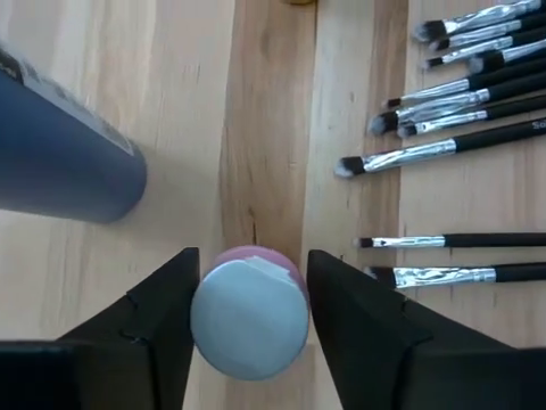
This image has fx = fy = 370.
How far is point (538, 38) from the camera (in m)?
0.17
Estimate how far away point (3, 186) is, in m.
0.10
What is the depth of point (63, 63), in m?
0.21
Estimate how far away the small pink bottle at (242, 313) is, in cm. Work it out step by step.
True size ≈ 2.6 cm
Edges: (191, 313), (308, 313)
Size in the image = 308 - 191 = 117 px
Depth = focal length × true size / size in the image = 370 × 2.6 / 117 = 8.2 cm
